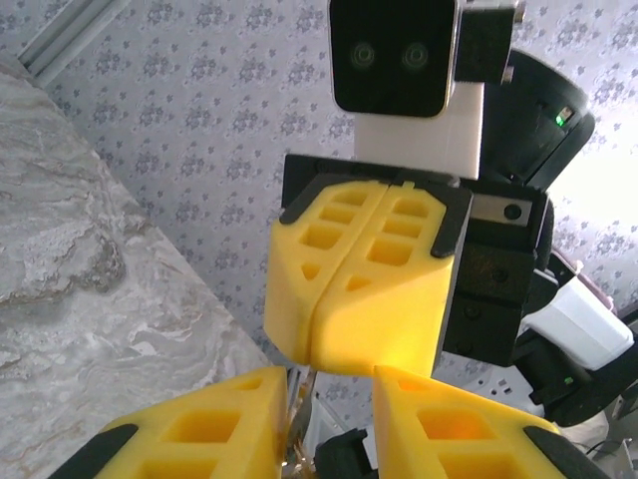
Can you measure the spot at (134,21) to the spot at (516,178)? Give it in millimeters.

about 661mm

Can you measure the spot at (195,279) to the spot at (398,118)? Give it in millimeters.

about 611mm

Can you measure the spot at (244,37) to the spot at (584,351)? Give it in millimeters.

about 614mm

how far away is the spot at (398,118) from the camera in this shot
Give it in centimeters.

about 14.0cm

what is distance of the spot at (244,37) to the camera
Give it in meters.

about 0.619m

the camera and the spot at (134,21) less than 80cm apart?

yes

